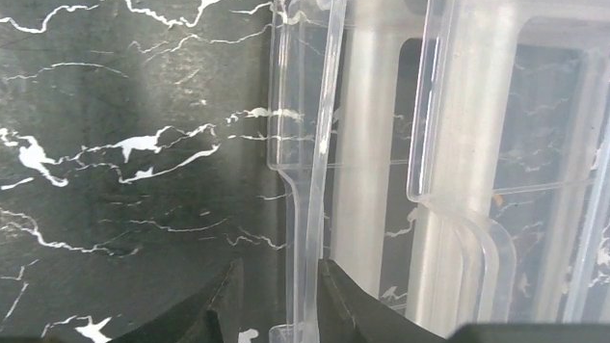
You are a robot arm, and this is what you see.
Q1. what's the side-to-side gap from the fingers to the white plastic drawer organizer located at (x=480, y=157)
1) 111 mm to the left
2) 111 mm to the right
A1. 2)

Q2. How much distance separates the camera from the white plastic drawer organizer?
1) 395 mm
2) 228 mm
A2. 2)

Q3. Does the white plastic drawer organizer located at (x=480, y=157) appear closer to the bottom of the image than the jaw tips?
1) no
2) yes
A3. 1)

